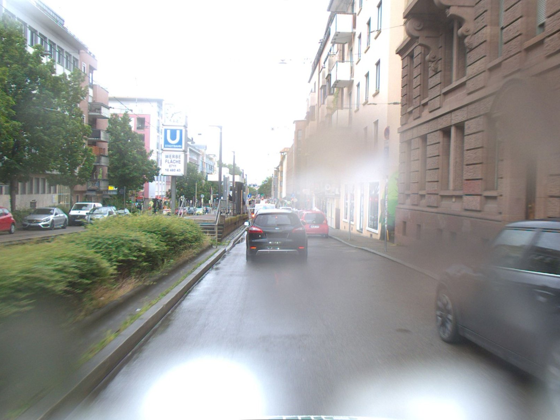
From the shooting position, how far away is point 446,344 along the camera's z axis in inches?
256

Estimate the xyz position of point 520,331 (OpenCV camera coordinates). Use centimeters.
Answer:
(208, 100, 489)

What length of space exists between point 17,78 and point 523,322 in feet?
119

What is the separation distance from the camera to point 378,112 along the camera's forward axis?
29.4 metres

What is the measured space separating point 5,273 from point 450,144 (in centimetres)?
1627

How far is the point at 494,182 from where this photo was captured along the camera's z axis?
1503cm

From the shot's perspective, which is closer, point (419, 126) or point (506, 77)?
point (506, 77)

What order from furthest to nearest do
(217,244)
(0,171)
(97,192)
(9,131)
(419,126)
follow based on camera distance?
(97,192) → (0,171) → (9,131) → (419,126) → (217,244)

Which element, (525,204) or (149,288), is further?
(525,204)

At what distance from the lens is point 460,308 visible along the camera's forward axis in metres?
6.35

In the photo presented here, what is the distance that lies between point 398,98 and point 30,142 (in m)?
27.6

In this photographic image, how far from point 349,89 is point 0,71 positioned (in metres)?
22.2

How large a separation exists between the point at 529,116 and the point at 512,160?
49.3 inches

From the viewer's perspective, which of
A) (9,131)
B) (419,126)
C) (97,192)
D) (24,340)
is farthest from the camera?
(97,192)

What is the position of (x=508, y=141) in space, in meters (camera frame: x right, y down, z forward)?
(5.35, -1.54, 13.21)

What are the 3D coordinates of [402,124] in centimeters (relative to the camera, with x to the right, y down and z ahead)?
(521, -348, 2402)

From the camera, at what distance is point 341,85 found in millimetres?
40198

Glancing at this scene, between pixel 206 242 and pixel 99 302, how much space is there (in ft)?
36.2

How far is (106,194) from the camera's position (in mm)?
75799

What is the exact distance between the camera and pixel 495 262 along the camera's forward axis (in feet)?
18.9

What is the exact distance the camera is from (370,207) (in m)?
31.5

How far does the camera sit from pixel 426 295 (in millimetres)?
10235
